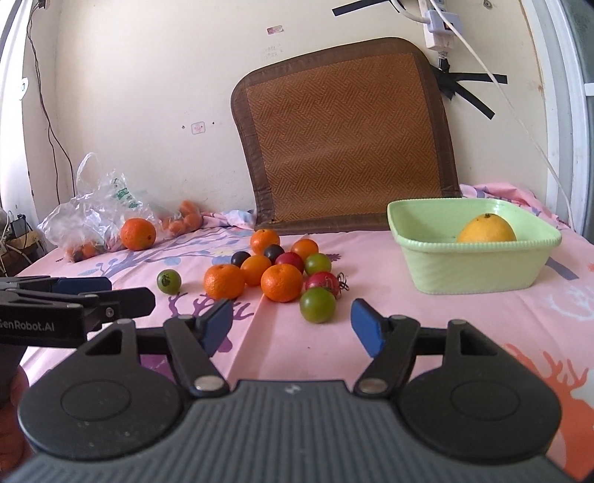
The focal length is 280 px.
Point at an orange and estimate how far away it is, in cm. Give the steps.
Position in the image: (281, 282)
Edges: (260, 283), (302, 283)
Span in the image = 302 − 260 = 42 px
Actual span ≈ 3.8 cm
Distance from the camera = focal length × actual span / span in the image = 280 × 3.8 / 42 = 25.3 cm
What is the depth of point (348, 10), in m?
0.381
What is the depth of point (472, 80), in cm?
37.3
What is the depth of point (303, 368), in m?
0.166
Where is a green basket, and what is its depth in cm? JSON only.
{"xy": [442, 265], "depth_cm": 19.5}
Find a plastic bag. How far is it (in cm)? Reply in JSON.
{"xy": [85, 225], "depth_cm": 48.5}
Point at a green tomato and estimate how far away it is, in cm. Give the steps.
Position in the image: (318, 302)
Edges: (299, 305), (335, 305)
Span in the image = 335 − 299 = 36 px
Actual span ≈ 2.8 cm
Distance from the camera = focal length × actual span / span in the image = 280 × 2.8 / 36 = 21.8 cm
